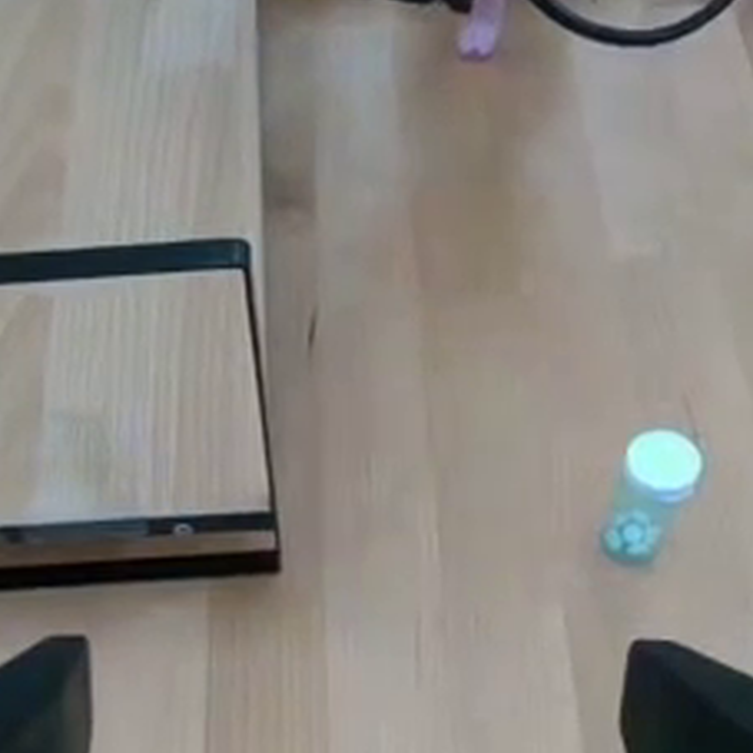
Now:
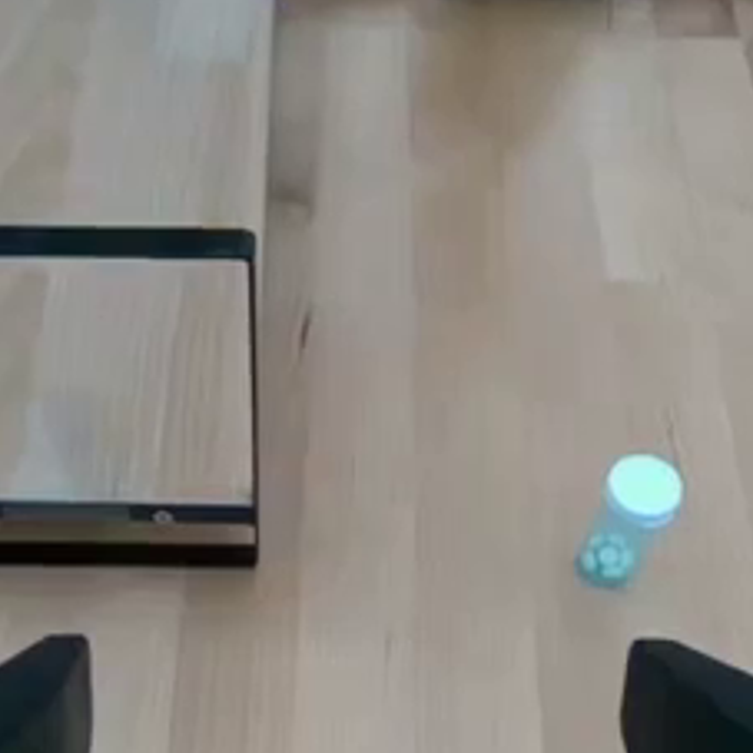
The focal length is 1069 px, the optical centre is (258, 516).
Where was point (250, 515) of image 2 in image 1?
[269, 521]
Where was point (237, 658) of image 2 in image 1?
[267, 665]
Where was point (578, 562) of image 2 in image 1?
[603, 542]
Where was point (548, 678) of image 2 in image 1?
[582, 662]
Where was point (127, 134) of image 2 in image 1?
[120, 152]
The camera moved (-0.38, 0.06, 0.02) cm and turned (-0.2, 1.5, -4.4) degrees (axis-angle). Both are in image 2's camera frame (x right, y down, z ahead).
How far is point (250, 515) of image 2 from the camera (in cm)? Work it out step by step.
Same point in image 1: (269, 521)
Lens distortion: small
With the camera's turn undone = (269, 521) rotated by (0.2, -1.5, 4.4) degrees = (241, 517)
Disparity in x = 241 - 250 = -9 px, too small to triangulate
Depth by eye: about 41.2 cm
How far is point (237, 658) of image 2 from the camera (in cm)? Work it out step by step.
Same point in image 1: (267, 665)
Lens distortion: small
With the camera's turn undone = (267, 665) rotated by (0.2, -1.5, 4.4) degrees = (228, 660)
Disparity in x = 228 - 237 = -9 px, too small to triangulate
Depth by eye: about 42.8 cm
